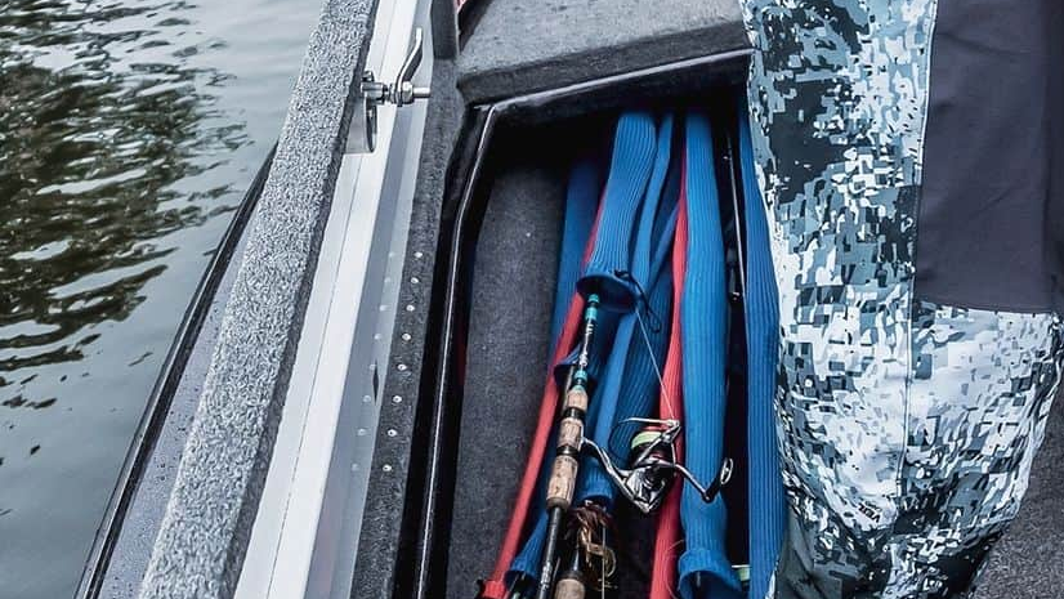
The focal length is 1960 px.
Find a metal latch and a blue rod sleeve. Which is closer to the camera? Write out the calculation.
Metal latch: at (389, 92), depth ≈ 213.0 cm
Blue rod sleeve: at (758, 389), depth ≈ 249.1 cm
Depths: 213.0 < 249.1
Answer: metal latch
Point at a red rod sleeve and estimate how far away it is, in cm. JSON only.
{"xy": [670, 514], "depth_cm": 239.0}
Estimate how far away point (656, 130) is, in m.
3.10
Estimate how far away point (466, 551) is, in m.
2.45
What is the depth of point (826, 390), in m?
1.66
